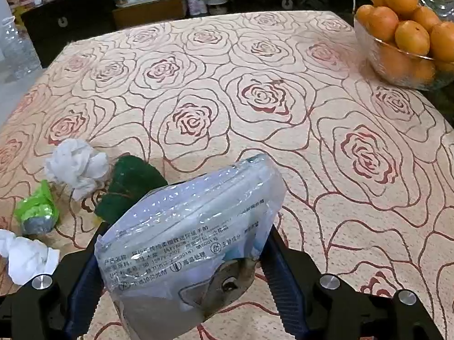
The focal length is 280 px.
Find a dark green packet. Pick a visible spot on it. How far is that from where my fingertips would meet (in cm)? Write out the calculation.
Where the fingertips would meet: pixel (189, 236), depth ≈ 12.9 cm
Dark green packet: pixel (134, 185), depth ≈ 21.6 cm
Forward = object depth − fingertip depth = 21.6 − 12.9 = 8.7 cm
Right of the fingertips ≈ -4.2 cm
Down from the fingertips ≈ -1.6 cm
Total distance = √(forward² + right² + down²) = √(8.7² + (-4.2)² + (-1.6)²) = 9.8 cm
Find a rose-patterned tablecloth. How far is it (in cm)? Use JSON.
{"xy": [281, 96], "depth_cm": 32.3}
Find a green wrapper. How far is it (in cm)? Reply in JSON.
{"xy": [35, 208], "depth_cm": 22.9}
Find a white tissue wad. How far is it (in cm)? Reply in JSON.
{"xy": [77, 167], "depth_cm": 22.5}
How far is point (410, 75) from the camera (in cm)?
27.0
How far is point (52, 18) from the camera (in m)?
1.228
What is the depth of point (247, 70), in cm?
37.7
